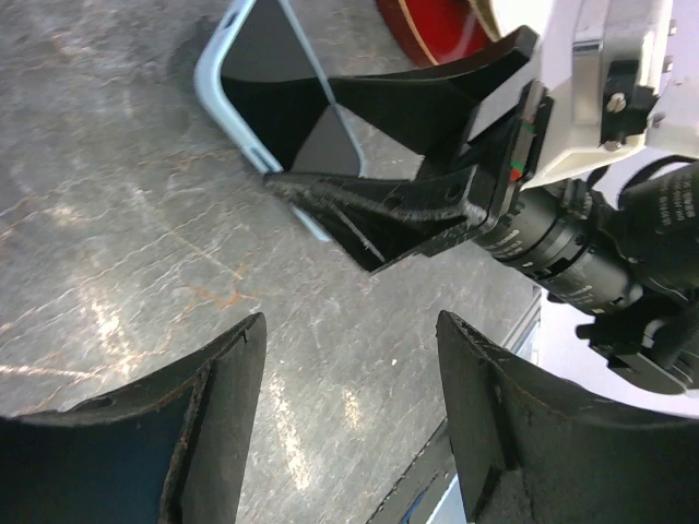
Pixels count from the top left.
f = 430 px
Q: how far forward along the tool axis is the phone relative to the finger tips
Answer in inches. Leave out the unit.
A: 4.7
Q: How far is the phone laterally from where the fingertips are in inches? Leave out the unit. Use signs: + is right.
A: -1.8
